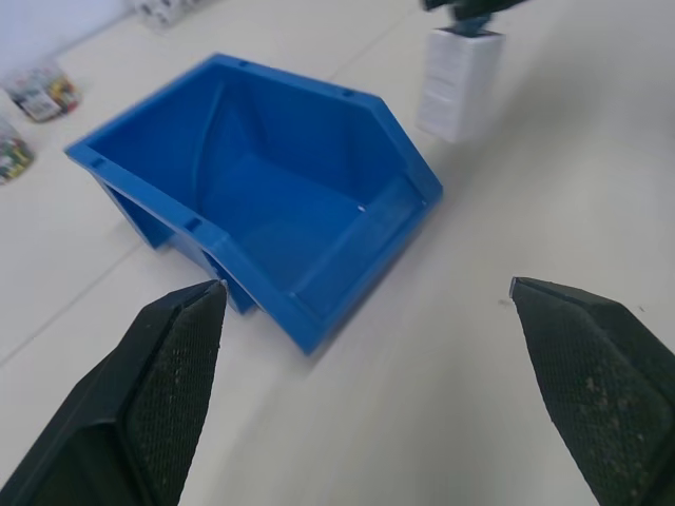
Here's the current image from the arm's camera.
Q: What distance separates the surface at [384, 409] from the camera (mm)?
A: 194 millimeters
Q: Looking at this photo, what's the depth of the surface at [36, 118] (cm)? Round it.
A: 43 centimeters
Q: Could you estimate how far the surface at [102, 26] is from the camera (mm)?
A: 599 millimeters
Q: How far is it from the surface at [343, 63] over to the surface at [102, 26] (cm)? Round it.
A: 43 centimeters
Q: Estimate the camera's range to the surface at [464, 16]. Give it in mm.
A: 182 millimeters
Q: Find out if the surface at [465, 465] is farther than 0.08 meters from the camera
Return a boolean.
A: true
